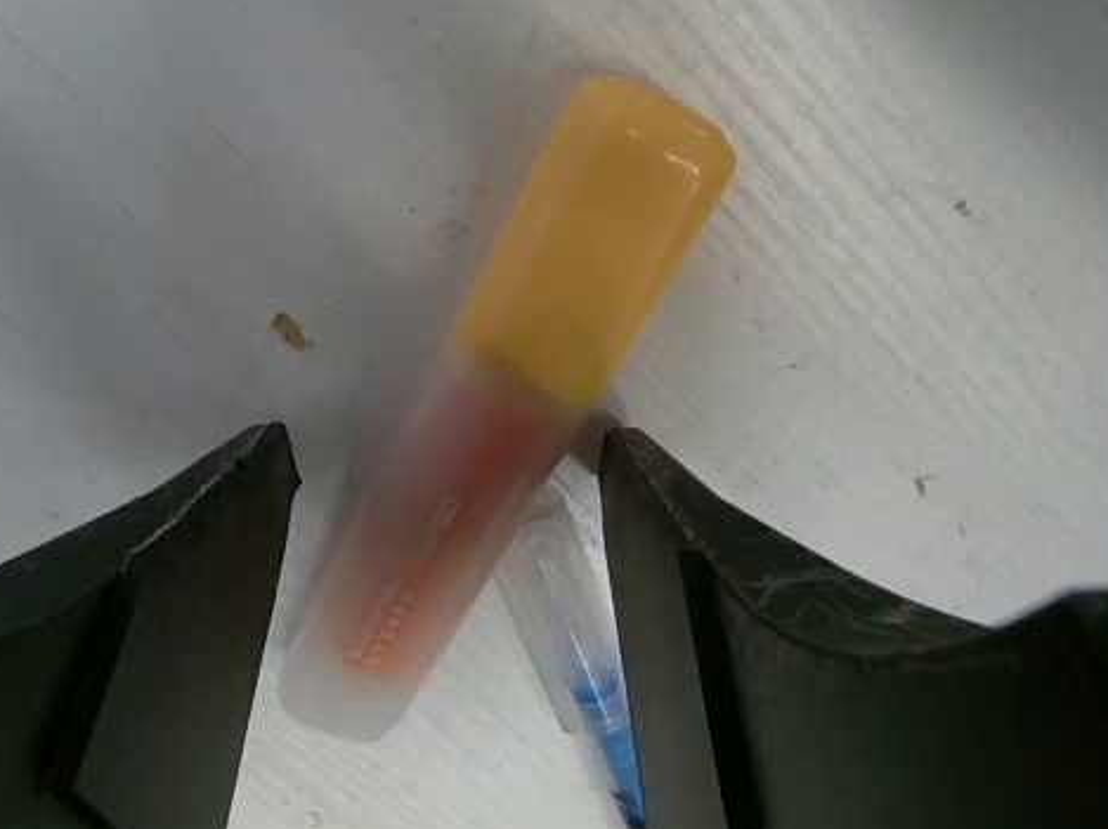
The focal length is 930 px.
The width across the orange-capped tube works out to 23 mm.
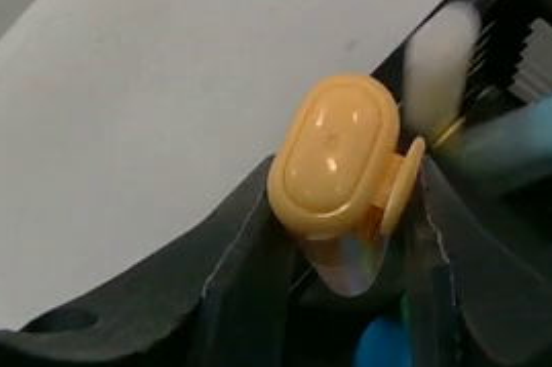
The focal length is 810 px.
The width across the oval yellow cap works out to 16 mm.
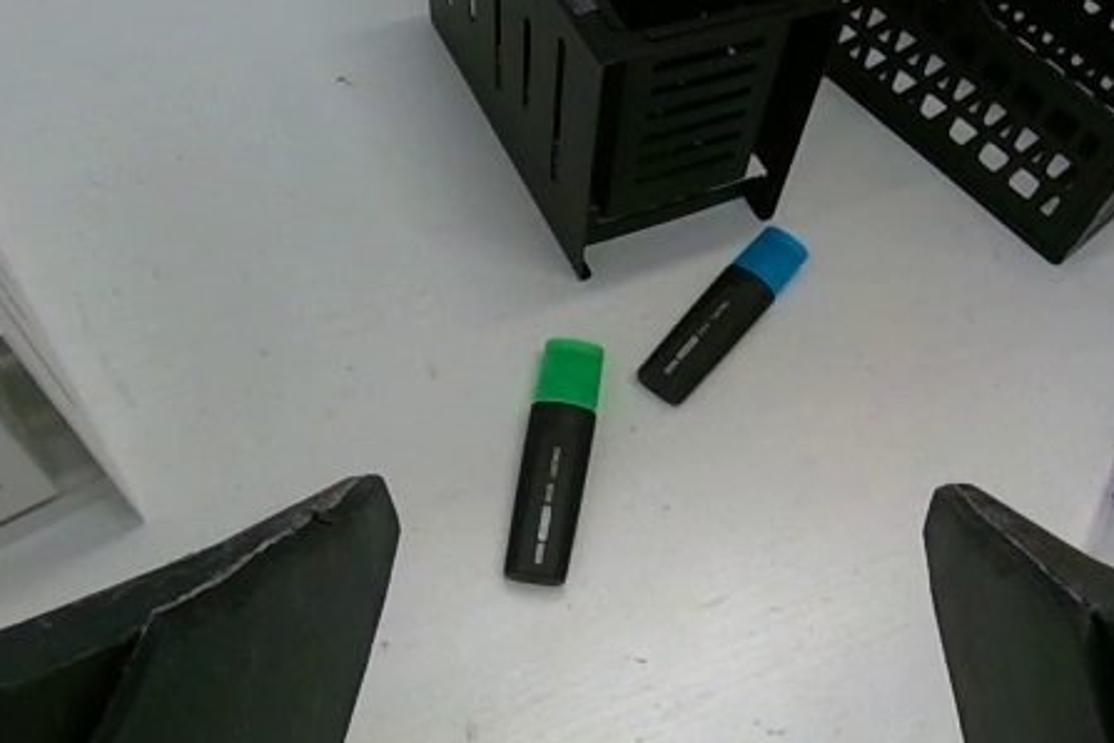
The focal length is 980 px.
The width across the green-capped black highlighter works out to 26 mm.
